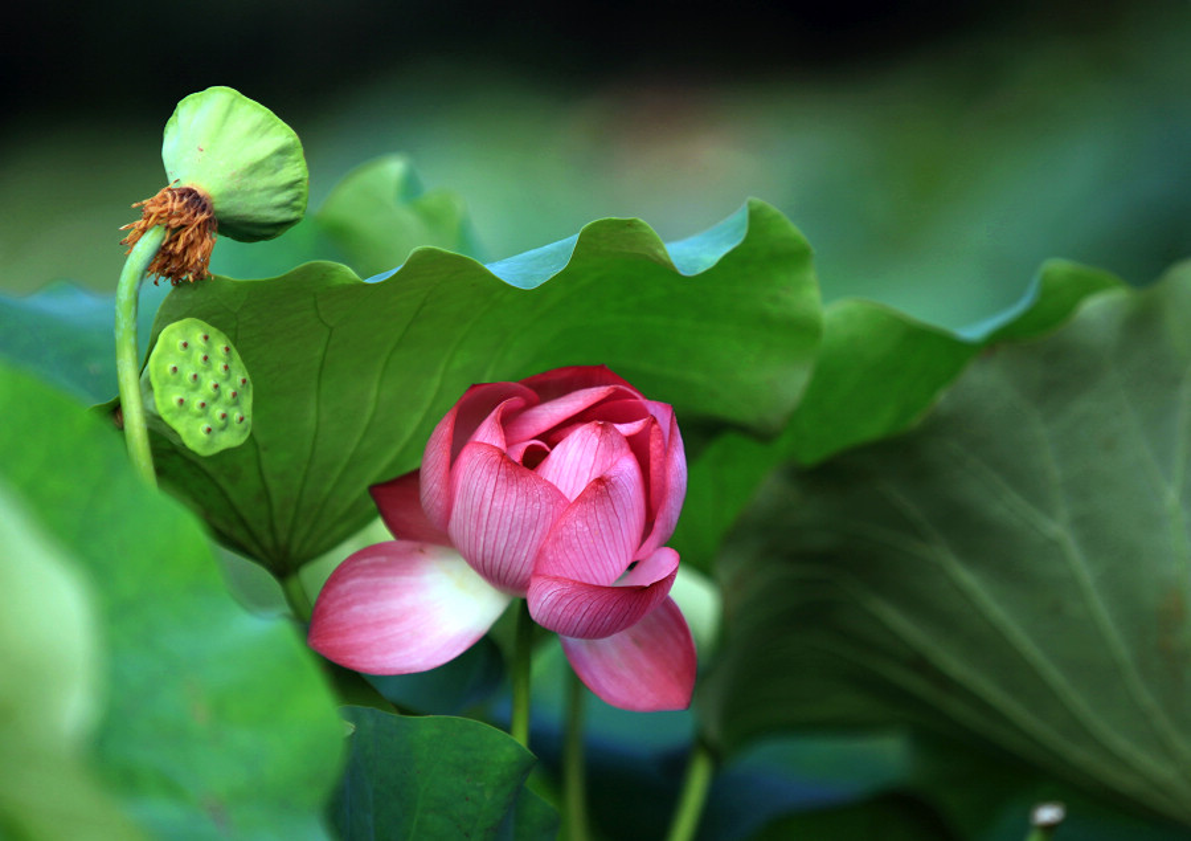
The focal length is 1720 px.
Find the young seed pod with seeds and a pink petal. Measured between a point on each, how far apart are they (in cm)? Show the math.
Young seed pod with seeds: pixel (200, 387), depth ≈ 75.9 cm
Pink petal: pixel (401, 609), depth ≈ 77.6 cm
Offset in the image plane ≈ 13.2 cm
Depth offset = 77.6 − 75.9 = 1.7 cm
Distance = √(offset in the image plane² + depth offset²) = √(13.2² + 1.7²) = 13.3 cm
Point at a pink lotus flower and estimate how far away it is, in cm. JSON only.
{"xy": [532, 539], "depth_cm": 74.0}
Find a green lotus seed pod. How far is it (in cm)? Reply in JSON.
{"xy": [237, 162], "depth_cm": 75.9}
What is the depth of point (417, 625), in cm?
77.3
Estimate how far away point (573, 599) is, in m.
0.72
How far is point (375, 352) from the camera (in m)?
0.85
